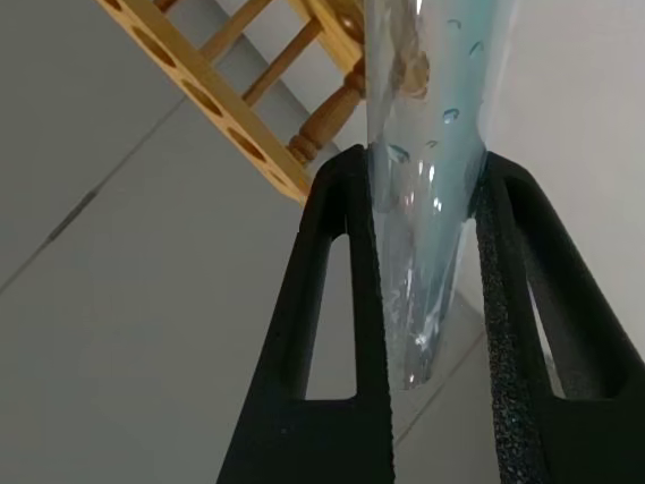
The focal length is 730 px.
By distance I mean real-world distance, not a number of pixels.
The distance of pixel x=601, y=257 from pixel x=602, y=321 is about 0.323 m.
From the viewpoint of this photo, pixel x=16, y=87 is 0.474 m away.
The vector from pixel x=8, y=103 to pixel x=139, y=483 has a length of 0.324 m.
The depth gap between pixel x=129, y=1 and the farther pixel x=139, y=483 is 0.357 m.
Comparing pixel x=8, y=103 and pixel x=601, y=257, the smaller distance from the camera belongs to pixel x=601, y=257.
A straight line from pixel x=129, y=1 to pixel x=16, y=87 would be 0.247 m long.
